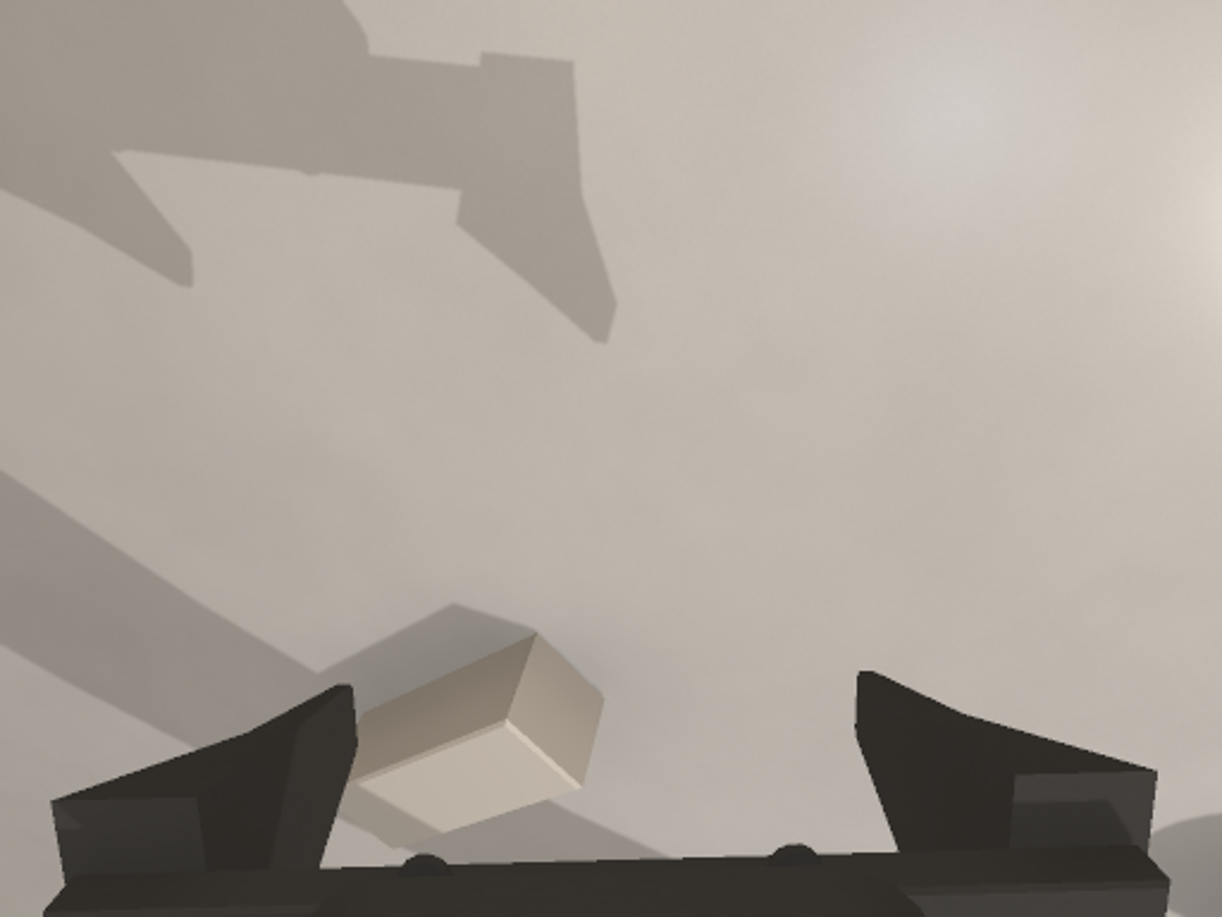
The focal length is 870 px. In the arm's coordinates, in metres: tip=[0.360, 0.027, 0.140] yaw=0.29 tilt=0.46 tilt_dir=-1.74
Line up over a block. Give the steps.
Block: at (473, 746)
Going straight down, the gripper lands at: (677, 419)
Error right in the image ≈ -0.049 m
Error up in the image ≈ -0.091 m
Image right, in the arm's axes = (cos(yaw), sin(yaw)) = (cos(0.29), sin(0.29)) = (0.958, 0.286)
Image up, in the arm's axes = (-sin(yaw), cos(yaw)) = (-0.286, 0.958)
Move = error right × image right + error up × image up = -0.049 × (0.958, 0.286) + (-0.091) × (-0.286, 0.958) = (-0.021, -0.101) m
Target = tip + move = (0.360, 0.027) + (-0.021, -0.101) = (0.339, -0.074) m
Length of the move = √((-0.021)² + (-0.101)²) = 0.103 m
Lined up before moving (within 0.02 m)? 0.103 ≥ 0.02, so no
